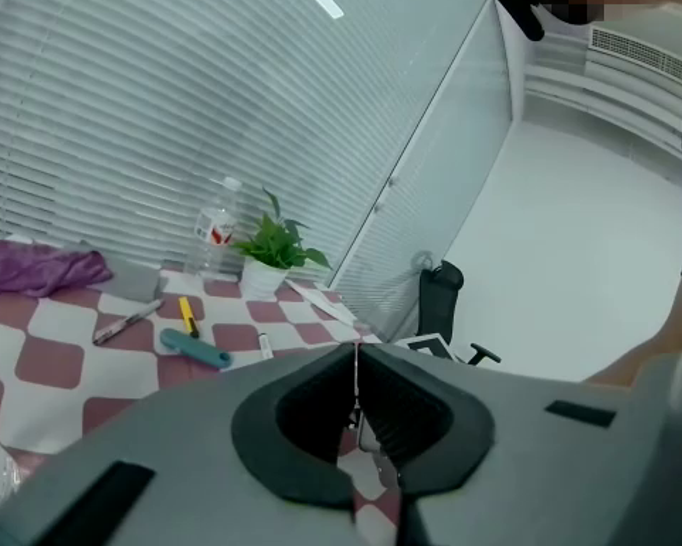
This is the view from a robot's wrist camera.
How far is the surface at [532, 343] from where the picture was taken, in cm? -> 123.2
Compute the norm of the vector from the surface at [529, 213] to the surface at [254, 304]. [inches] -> 74.3
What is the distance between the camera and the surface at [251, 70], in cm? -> 29.6
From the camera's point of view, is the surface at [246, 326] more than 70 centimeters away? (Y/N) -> N
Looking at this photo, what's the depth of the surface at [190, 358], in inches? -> 10.7
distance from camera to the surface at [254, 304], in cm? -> 46.5
